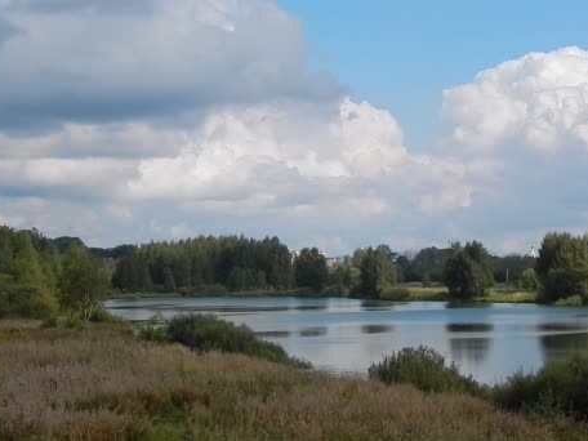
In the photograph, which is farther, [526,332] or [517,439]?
[526,332]

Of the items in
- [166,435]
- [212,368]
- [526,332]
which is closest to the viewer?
[166,435]

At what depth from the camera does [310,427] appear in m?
10.1

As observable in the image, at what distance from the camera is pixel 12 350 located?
22.8 meters

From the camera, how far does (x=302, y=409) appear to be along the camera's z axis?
37.7ft

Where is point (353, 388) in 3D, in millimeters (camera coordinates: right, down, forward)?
(1003, 2813, 14571)

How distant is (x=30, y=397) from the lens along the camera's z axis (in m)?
11.9

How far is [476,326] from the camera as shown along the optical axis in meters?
63.2

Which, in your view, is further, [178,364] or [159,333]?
[159,333]

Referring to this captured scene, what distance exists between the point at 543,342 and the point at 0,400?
3894 cm

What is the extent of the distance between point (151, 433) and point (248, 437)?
1.10 metres

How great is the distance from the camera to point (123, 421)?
33.7 ft

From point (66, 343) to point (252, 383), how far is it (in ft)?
41.4

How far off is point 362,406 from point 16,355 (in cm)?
1190

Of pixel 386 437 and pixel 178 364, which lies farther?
pixel 178 364

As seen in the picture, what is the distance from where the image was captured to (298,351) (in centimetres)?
4182

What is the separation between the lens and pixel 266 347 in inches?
1085

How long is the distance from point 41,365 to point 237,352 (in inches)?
294

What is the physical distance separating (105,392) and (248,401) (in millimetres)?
2211

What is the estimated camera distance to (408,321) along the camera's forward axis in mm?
71950

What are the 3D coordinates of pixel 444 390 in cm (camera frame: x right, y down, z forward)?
(290, 327, 1677)

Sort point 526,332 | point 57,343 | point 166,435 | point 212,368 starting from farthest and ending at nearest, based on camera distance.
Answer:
point 526,332, point 57,343, point 212,368, point 166,435

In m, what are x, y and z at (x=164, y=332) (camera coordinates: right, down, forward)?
(-4.52, 3.89, 30.59)
